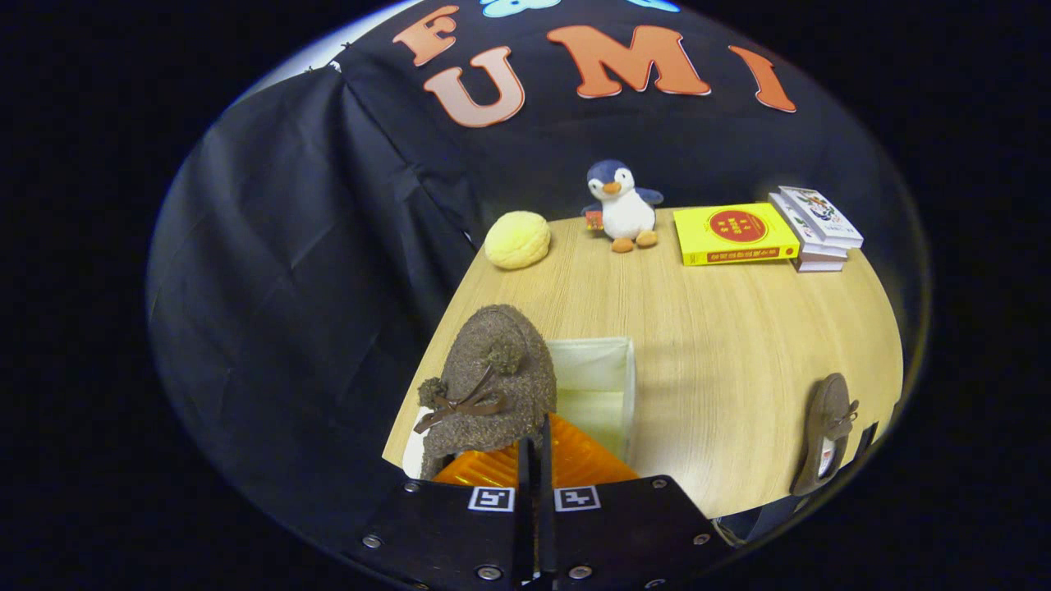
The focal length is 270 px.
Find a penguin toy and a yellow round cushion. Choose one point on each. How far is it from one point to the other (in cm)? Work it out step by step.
Penguin toy: pixel (621, 204), depth ≈ 51.6 cm
Yellow round cushion: pixel (516, 239), depth ≈ 58.1 cm
Offset in the image plane ≈ 23.8 cm
Depth offset = 58.1 - 51.6 = 6.5 cm
Distance = √(offset in the image plane² + depth offset²) = √(23.8² + 6.5²) = 24.7 cm
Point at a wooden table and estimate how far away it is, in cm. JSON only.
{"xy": [739, 344], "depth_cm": 33.3}
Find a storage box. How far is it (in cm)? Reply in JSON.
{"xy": [603, 386], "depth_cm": 34.2}
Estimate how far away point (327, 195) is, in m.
0.61
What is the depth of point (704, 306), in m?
0.40
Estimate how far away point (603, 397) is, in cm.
35.2
